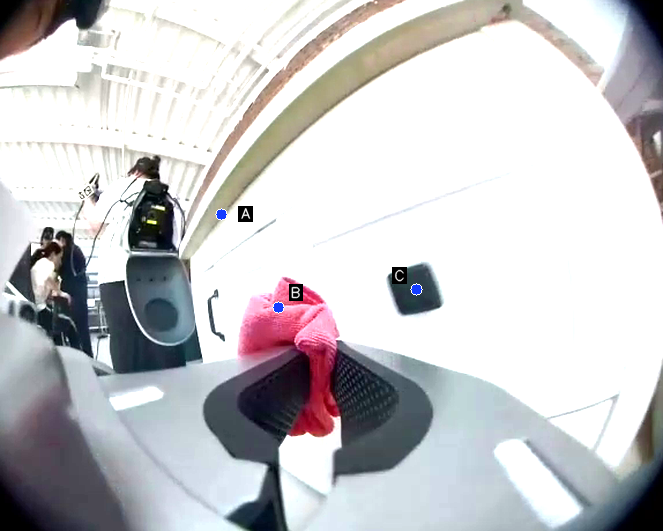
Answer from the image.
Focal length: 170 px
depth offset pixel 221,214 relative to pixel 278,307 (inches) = 9.1
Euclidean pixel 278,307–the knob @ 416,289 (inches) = 3.3
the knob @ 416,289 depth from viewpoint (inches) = 3.9
